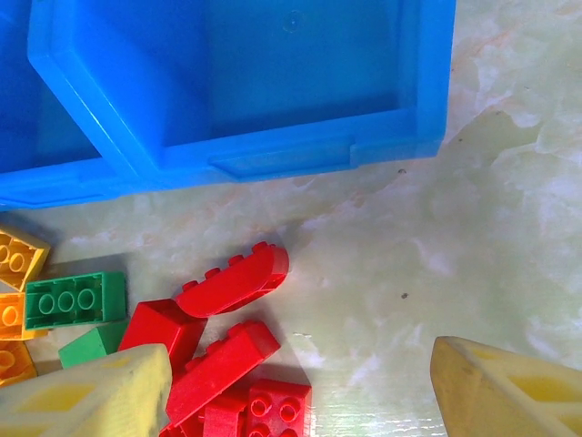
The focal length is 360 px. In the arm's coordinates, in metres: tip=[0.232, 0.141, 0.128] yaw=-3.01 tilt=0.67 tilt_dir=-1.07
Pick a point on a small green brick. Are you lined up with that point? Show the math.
Small green brick: pixel (102, 340)
Where the gripper would land, going straight down: (355, 316)
Gap right in the picture ≈ -0.145 m
Gap up in the picture ≈ -0.011 m
Picture right, in the arm's axes = (cos(yaw), sin(yaw)) = (cos(-3.01), sin(-3.01)) = (-0.991, -0.131)
Picture up, in the arm's axes = (-sin(yaw), cos(yaw)) = (0.131, -0.991)
Move = gap right × picture right + gap up × picture up = -0.145 × (-0.991, -0.131) + (-0.011) × (0.131, -0.991) = (0.142, 0.030) m
Target = tip + move = (0.232, 0.141) + (0.142, 0.030) = (0.374, 0.171) m
Distance to move = √(0.142² + 0.030²) = 0.145 m
Lined up (within 0.02 m)? 0.145 ≥ 0.02, so no
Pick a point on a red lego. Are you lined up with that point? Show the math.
Red lego: pixel (158, 320)
Where the gripper would land, going straight down: (355, 316)
Gap right in the picture ≈ -0.107 m
Gap up in the picture ≈ 0.000 m
Picture right, in the arm's axes = (cos(yaw), sin(yaw)) = (cos(-3.01), sin(-3.01)) = (-0.991, -0.131)
Picture up, in the arm's axes = (-sin(yaw), cos(yaw)) = (0.131, -0.991)
Move = gap right × picture right + gap up × picture up = -0.107 × (-0.991, -0.131) + 0.000 × (0.131, -0.991) = (0.106, 0.014) m
Target = tip + move = (0.232, 0.141) + (0.106, 0.014) = (0.338, 0.155) m
Distance to move = √(0.106² + 0.014²) = 0.107 m
Lined up (within 0.02 m)? 0.107 ≥ 0.02, so no
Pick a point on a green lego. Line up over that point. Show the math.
Green lego: pixel (92, 298)
Where the gripper would land, going straight down: (355, 316)
Gap right in the picture ≈ -0.169 m
Gap up in the picture ≈ 0.013 m
Picture right, in the arm's axes = (cos(yaw), sin(yaw)) = (cos(-3.01), sin(-3.01)) = (-0.991, -0.131)
Picture up, in the arm's axes = (-sin(yaw), cos(yaw)) = (0.131, -0.991)
Move = gap right × picture right + gap up × picture up = -0.169 × (-0.991, -0.131) + 0.013 × (0.131, -0.991) = (0.169, 0.009) m
Target = tip + move = (0.232, 0.141) + (0.169, 0.009) = (0.401, 0.150) m
Distance to move = √(0.169² + 0.009²) = 0.169 m
Already lined up (within 0.02 m)? 0.169 ≥ 0.02, so no
